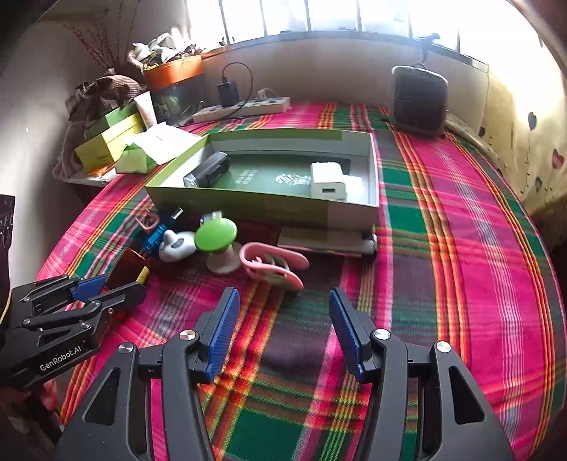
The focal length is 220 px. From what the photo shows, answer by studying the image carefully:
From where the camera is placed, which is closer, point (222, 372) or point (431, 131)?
point (222, 372)

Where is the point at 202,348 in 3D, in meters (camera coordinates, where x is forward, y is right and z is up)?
(0.070, -0.030, -0.041)

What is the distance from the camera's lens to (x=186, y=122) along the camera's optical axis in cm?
54.9

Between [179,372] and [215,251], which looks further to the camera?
[215,251]

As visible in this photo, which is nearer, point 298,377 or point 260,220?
point 298,377

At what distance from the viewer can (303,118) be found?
1.320 ft

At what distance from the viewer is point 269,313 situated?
14.1 cm

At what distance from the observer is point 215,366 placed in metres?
0.07

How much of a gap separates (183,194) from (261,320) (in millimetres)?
145

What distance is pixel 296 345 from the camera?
123 mm

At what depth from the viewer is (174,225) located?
0.19m

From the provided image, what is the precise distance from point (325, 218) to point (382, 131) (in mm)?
288

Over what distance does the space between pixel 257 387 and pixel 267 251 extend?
9.4cm

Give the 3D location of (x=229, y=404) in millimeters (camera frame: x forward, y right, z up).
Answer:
(100, -32, -100)

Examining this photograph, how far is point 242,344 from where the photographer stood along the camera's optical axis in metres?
0.13

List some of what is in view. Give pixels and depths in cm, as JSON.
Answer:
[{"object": "white charger", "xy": [328, 181], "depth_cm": 19.6}, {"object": "power strip", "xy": [245, 106], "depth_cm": 45.9}, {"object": "green-walled box", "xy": [262, 207], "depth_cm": 18.2}, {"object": "pink clip", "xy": [273, 264], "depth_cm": 15.3}, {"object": "plaid cloth", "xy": [461, 248], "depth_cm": 15.0}, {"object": "green-topped mushroom toy", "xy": [216, 236], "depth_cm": 15.4}]

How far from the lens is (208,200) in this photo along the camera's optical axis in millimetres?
196

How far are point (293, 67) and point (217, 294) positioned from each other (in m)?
0.64
